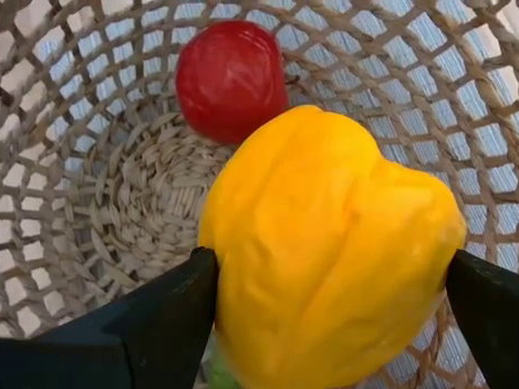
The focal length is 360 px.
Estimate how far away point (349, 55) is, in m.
0.25
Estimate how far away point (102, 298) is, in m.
0.26
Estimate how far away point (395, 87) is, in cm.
25.0
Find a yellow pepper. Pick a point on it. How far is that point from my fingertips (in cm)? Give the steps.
Where the fingertips would meet: at (340, 262), depth ≈ 10.9 cm
Yellow pepper: at (333, 225), depth ≈ 8.8 cm
Ahead = object depth - fingertip depth = 8.8 - 10.9 = -2.1 cm
Right of the fingertips ≈ -0.4 cm
Down from the fingertips ≈ -1.2 cm
Distance = √(ahead² + right² + down²) = √((-2.1)² + (-0.4)² + (-1.2)²) = 2.5 cm
